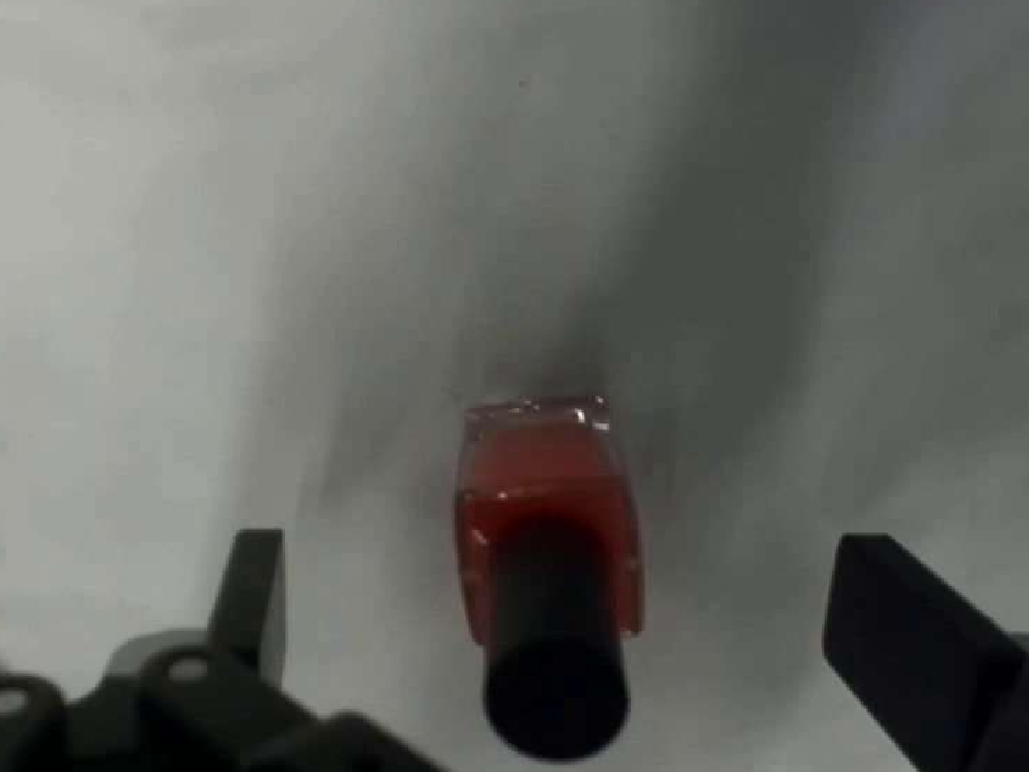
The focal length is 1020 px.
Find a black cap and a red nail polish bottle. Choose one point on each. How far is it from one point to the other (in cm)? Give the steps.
Black cap: pixel (559, 693), depth ≈ 12.3 cm
Red nail polish bottle: pixel (546, 507), depth ≈ 15.3 cm
Gap in the image plane ≈ 2.0 cm
Depth gap = 15.3 − 12.3 = 3.0 cm
Distance = √(gap in the image plane² + depth gap²) = √(2.0² + 3.0²) = 3.6 cm
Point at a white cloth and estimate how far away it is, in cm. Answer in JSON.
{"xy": [31, 235], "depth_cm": 19.3}
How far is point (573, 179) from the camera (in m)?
0.18
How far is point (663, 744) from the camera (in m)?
0.21
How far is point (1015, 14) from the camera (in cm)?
16.1
